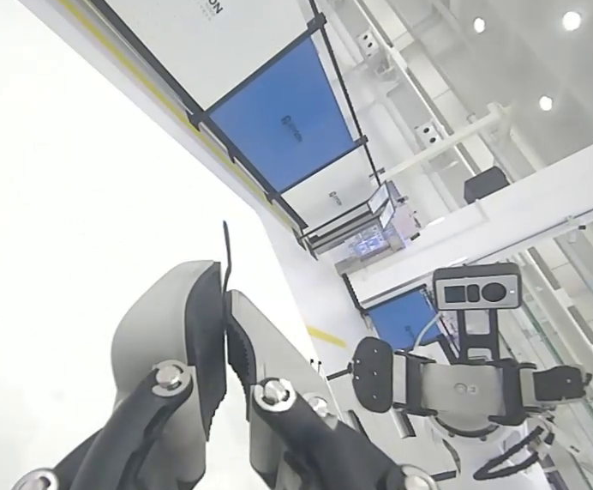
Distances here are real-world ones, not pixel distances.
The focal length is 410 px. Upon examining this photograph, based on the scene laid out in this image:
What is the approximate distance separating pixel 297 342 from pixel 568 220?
3.758 meters

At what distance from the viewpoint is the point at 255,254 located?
2.231 feet

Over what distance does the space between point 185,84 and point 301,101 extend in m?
0.813

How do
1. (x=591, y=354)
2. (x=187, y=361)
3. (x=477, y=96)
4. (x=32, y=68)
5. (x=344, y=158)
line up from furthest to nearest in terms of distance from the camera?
(x=477, y=96)
(x=591, y=354)
(x=344, y=158)
(x=32, y=68)
(x=187, y=361)

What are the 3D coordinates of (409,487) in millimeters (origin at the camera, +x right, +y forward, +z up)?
(20, 71, -44)

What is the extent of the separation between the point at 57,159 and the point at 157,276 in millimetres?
133

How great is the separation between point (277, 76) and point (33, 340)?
8.567 ft

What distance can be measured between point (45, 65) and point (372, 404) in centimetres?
41.8

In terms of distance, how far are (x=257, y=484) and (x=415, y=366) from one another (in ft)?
0.582

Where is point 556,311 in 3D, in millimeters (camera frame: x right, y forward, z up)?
(2916, 4967, -793)

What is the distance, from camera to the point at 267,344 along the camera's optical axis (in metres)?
0.103

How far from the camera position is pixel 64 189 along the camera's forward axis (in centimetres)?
28.7

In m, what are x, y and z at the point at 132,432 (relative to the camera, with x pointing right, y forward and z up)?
(-0.033, 0.071, -0.038)

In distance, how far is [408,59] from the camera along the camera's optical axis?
5691mm

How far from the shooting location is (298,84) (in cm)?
268.3

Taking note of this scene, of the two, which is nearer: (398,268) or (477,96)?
(398,268)

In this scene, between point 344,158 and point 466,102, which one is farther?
point 466,102

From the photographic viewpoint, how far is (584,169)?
12.194 ft

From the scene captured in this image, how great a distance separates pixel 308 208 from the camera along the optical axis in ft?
12.745

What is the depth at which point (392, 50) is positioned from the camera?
18.215 ft

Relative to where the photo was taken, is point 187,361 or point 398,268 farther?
point 398,268

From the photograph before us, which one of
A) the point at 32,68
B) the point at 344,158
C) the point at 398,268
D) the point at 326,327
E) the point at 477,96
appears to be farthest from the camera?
the point at 477,96

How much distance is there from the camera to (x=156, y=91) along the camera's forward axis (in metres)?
2.229
